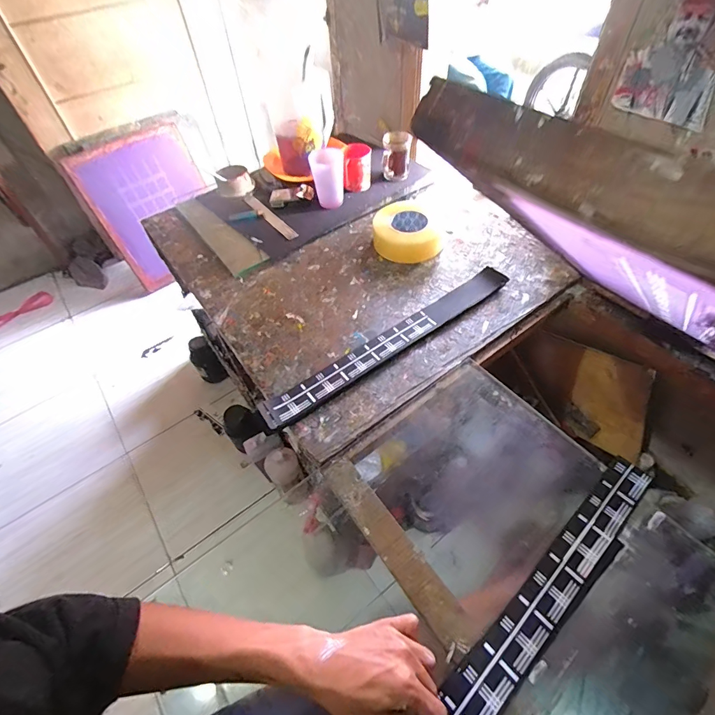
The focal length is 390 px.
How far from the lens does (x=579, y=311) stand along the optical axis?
2.345 ft

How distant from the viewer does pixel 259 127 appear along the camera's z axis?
1913mm

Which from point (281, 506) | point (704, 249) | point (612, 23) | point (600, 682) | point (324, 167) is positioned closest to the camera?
point (704, 249)

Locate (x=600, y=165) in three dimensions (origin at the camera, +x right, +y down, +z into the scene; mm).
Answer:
(118, -94, 188)

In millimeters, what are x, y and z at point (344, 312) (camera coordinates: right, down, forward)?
(-24, -83, 717)

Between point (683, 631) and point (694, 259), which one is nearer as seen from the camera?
point (694, 259)

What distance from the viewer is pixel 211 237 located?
2.894ft

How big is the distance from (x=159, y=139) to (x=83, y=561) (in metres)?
1.76

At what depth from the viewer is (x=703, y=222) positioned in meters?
0.16

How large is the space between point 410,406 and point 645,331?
0.42 meters

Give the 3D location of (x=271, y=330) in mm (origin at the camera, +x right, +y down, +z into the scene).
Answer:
(-156, -49, 702)

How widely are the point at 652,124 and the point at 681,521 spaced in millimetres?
794

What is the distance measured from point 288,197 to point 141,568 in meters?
1.68

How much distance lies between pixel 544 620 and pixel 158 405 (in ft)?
4.42

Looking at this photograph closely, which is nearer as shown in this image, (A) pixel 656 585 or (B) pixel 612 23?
(A) pixel 656 585

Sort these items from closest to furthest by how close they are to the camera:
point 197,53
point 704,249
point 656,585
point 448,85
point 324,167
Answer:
point 704,249 → point 448,85 → point 656,585 → point 324,167 → point 197,53

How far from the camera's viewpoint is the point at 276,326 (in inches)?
27.85

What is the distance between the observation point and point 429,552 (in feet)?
3.30

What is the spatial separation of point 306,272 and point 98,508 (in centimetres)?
148.4

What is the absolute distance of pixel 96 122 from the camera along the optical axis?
1599 millimetres

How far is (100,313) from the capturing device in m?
1.76

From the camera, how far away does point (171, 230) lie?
93.2 centimetres

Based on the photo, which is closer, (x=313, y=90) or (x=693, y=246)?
(x=693, y=246)
